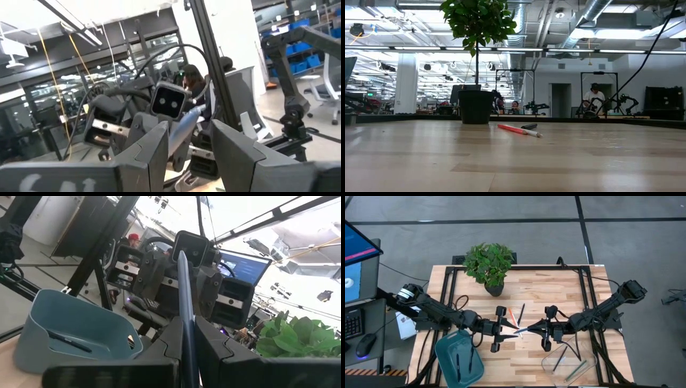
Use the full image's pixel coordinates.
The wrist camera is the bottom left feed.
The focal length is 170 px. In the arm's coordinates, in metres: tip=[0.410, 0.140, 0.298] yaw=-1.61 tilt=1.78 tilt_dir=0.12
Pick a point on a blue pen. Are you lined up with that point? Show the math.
Blue pen: pixel (184, 297)
Where the gripper would land if it went straight down: (187, 322)
Error right in the picture: about -0.010 m
Error up in the picture: about 0.010 m
Picture right, in the arm's axes = (cos(yaw), sin(yaw)) = (cos(-1.61), sin(-1.61)) = (-0.039, -0.999)
Picture up, in the arm's axes = (-sin(yaw), cos(yaw)) = (0.999, -0.039)
Move = error right * picture right + error up * picture up = -0.010 * (-0.039, -0.999) + 0.010 * (0.999, -0.039) = (0.010, 0.010) m
Goal = tip + move = (0.410, 0.140) + (0.010, 0.010) = (0.420, 0.150) m
Length of the move = sqrt(0.010^2 + 0.010^2) = 0.014 m
Lined up (within 0.02 m)? 0.014 < 0.02, so yes
